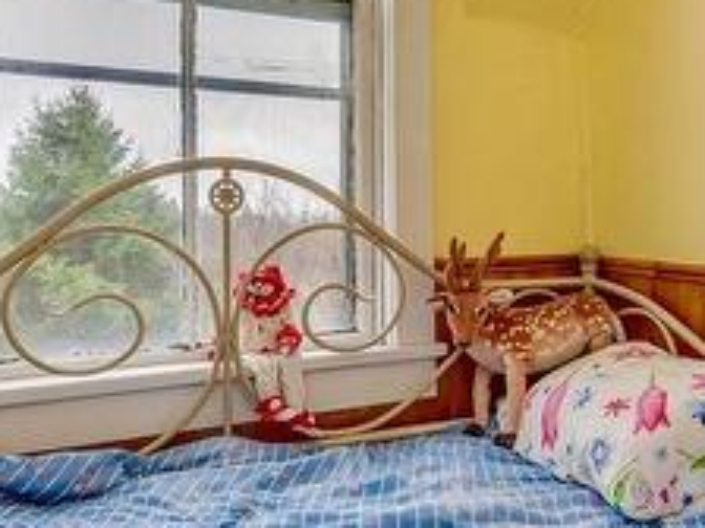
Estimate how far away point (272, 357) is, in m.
1.738
